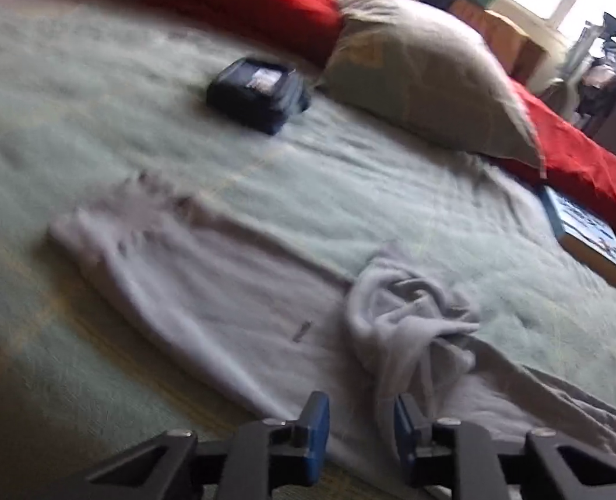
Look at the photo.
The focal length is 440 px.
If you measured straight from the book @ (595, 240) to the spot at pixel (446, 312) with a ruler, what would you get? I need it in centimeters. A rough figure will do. Somewhere around 54 cm.
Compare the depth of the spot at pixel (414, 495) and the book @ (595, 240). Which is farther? It's the book @ (595, 240).
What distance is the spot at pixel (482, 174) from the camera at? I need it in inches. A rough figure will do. I'd say 28 in.
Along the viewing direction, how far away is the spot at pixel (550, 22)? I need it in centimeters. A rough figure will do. 198 cm from the camera.
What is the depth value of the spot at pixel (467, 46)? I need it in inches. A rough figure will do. I'd say 30 in.
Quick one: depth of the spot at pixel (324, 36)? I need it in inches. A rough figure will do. Its depth is about 31 in.
